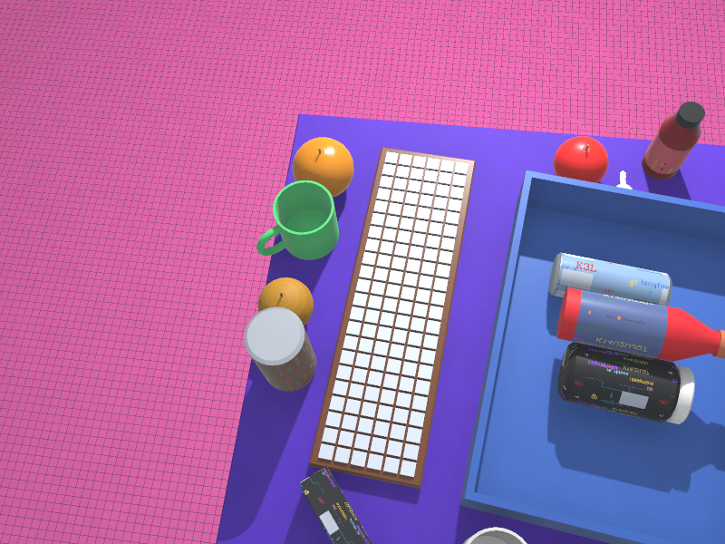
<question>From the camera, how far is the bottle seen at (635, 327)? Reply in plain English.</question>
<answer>Estimated at 77.4 cm.</answer>
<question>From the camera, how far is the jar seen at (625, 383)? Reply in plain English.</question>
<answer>Estimated at 78.1 cm.</answer>
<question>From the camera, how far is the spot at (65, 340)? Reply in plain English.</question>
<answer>Estimated at 191.5 cm.</answer>
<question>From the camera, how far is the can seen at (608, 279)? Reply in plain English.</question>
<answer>Estimated at 84.6 cm.</answer>
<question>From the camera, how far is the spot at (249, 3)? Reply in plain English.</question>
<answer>Estimated at 234.5 cm.</answer>
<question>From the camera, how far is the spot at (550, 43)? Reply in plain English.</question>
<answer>Estimated at 221.4 cm.</answer>
